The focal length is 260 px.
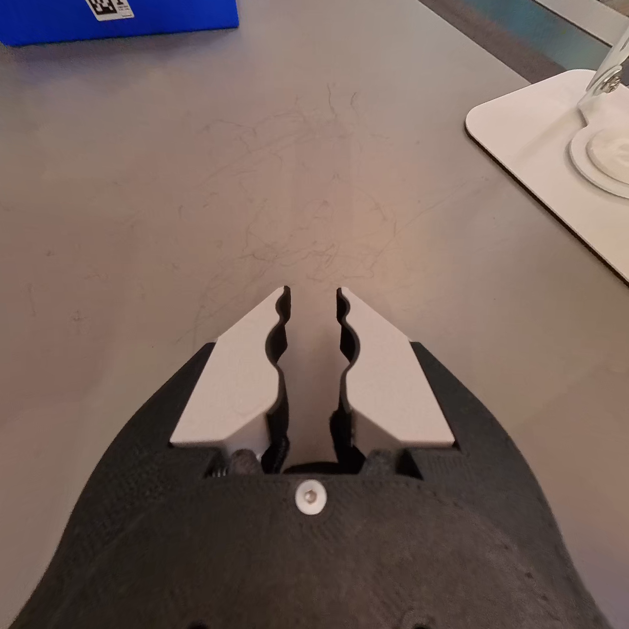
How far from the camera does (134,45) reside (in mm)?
299

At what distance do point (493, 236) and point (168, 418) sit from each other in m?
0.234

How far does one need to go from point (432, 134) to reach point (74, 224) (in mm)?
313

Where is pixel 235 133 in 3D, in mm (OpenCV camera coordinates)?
(-73, -168, 245)

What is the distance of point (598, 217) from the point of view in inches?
7.84

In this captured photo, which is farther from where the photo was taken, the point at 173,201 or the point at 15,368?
the point at 173,201

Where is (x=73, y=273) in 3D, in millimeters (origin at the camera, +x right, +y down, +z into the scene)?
(-176, -30, 193)

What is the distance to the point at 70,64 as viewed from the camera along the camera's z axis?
28.7 centimetres

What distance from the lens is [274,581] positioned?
40 millimetres

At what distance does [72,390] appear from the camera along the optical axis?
16.2cm

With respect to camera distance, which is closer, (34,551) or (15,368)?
(34,551)

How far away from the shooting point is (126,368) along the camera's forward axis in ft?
0.548

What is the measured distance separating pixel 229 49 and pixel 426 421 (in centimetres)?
41.2

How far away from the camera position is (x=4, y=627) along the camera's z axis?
0.404 feet

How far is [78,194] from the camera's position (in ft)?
0.722

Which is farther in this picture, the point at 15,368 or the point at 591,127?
the point at 591,127

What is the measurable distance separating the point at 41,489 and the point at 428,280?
262 millimetres

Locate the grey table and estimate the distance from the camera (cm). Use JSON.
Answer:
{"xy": [170, 170], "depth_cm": 22.9}
